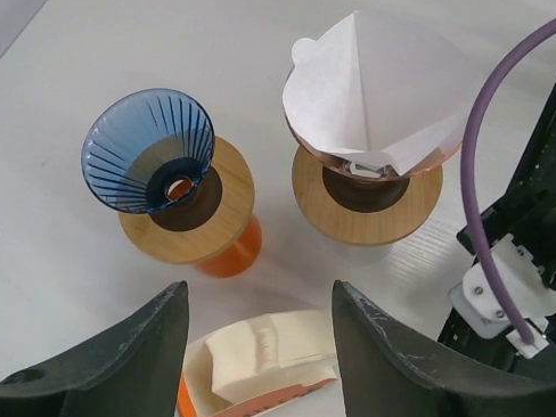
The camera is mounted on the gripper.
Say how far the spot at pixel (92,229) is from the spot at pixel (510,201).
A. 0.24 m
B. 0.45 m
C. 0.13 m
D. 0.07 m
Answer: B
In the actual world, the spot at pixel (27,278) is how far from the spot at pixel (443,70)?
A. 0.11 m
B. 0.05 m
C. 0.23 m
D. 0.50 m
Answer: D
Does the camera see the spot at pixel (41,229) from a shorter distance than the spot at pixel (443,70)?
A. No
B. Yes
Answer: A
Can you tell how far the spot at pixel (540,120) is from the camera?
A. 0.93 m
B. 0.52 m
Answer: B
The spot at pixel (510,201) — depth?
A. 0.62 m
B. 0.37 m
C. 0.23 m
D. 1.02 m
Answer: B
quick q: the spot at pixel (27,278) under 0.97 m from the cam?
A. Yes
B. No
Answer: A
Find out if the spot at pixel (92,229) is farther than 0.3 m from the camera
A. Yes
B. No
Answer: A
